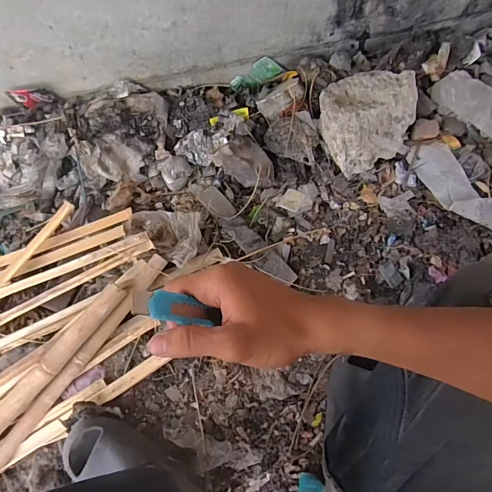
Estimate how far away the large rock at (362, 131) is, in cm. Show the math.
Opposite edges: (361, 72), (361, 173)
True span ≈ 23.4 cm
Span in the image = 173 − 72 = 101 px
Focal length ≈ 380 px
Distance from the camera = focal length × true span / span in the image = 380 × 23.4 / 101 = 88.0 cm
